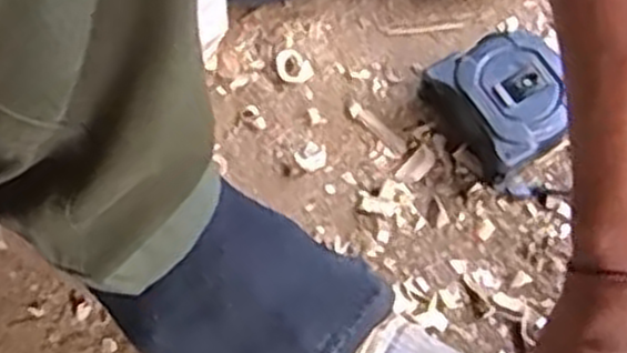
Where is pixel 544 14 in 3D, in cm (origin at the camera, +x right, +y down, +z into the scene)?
(16.2, -11.3, 62.6)

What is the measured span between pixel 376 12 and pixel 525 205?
0.17 metres

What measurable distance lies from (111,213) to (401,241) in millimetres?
228

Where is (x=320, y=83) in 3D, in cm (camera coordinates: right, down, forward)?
(0.4, -6.2, 60.0)

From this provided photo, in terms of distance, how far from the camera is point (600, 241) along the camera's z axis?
26.4 cm

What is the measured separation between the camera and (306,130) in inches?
23.15

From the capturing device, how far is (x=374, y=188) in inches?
22.53

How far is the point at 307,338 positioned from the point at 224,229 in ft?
0.21

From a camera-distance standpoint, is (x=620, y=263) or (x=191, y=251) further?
(x=191, y=251)

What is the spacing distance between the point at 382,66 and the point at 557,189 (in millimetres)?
141

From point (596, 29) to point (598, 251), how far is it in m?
0.07

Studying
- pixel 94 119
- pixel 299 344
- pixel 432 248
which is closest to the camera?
pixel 94 119

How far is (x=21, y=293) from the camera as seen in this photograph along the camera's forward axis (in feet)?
1.79

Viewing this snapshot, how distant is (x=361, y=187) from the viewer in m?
0.57

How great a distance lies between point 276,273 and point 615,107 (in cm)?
21.3

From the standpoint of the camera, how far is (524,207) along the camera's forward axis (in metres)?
0.56

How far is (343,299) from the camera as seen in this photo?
0.43m

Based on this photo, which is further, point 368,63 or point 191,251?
point 368,63

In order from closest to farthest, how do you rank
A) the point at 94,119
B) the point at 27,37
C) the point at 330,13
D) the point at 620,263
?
1. the point at 27,37
2. the point at 620,263
3. the point at 94,119
4. the point at 330,13

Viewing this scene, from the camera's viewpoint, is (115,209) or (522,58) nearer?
(115,209)

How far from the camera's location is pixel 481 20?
0.62 metres

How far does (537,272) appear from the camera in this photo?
0.55 m

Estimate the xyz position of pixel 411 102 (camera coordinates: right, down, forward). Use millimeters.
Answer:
(65, -49, 595)
